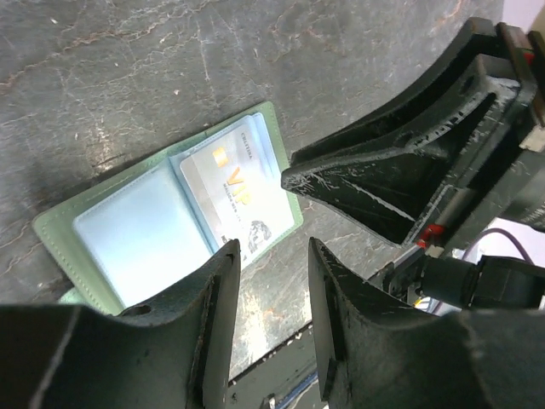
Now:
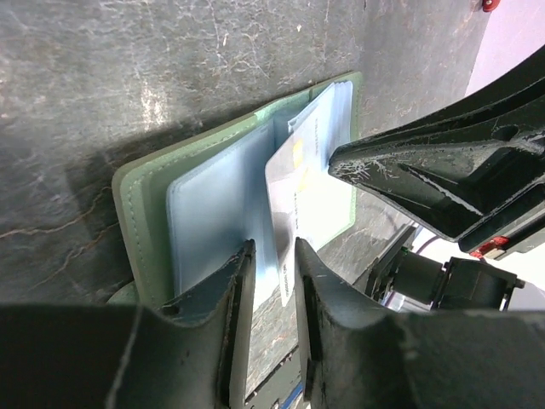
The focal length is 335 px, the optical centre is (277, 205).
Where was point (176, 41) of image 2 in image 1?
[60, 130]
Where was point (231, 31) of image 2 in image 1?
[106, 112]
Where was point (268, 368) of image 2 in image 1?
[245, 361]
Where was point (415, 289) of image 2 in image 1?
[443, 291]
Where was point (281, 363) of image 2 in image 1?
[263, 359]
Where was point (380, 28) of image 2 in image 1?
[288, 63]
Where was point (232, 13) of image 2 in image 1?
[103, 101]
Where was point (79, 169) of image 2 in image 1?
[7, 213]
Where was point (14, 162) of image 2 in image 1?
out of view
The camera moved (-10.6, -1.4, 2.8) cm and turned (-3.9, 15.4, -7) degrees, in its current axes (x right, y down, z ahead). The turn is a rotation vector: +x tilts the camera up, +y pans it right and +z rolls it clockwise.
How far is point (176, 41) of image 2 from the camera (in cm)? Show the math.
Same point in image 1: (60, 130)
Lens distortion: small
Corrected for the turn = (60, 130) rotated by (3.9, -15.4, 7) degrees = (-90, 42)
Disparity in x = -90 - 176 = -266 px
Pixels from centre = -90 - 277 = -367 px
Depth = (focal length * move right - pixels from centre * move ahead) / disparity = (335 * (-10.6) - (-367) * 2.8) / (-266) = (-3551 - (-1027.6)) / (-266) = -2523.4 / (-266) = 9.5 cm
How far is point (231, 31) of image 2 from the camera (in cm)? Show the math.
Same point in image 1: (106, 112)
Lens distortion: small
Corrected for the turn = (106, 112) rotated by (3.9, -15.4, 7) degrees = (-18, 33)
Disparity in x = -18 - 231 = -249 px
Pixels from centre = -18 - 277 = -295 px
Depth = (focal length * move right - pixels from centre * move ahead) / disparity = (335 * (-10.6) - (-295) * 2.8) / (-249) = (-3551 - (-826)) / (-249) = -2725 / (-249) = 10.9 cm
